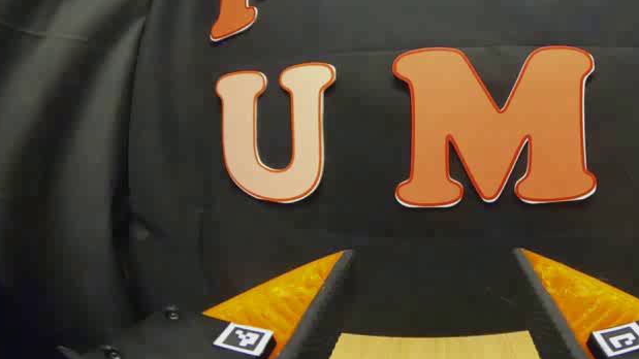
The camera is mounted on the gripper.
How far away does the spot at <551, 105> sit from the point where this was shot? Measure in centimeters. 46.2
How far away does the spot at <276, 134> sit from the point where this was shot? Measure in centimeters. 72.6
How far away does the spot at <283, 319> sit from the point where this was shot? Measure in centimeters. 11.5
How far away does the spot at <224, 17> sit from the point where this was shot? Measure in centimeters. 78.4
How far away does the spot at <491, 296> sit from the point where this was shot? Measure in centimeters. 59.1
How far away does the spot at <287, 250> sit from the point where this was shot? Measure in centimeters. 73.6
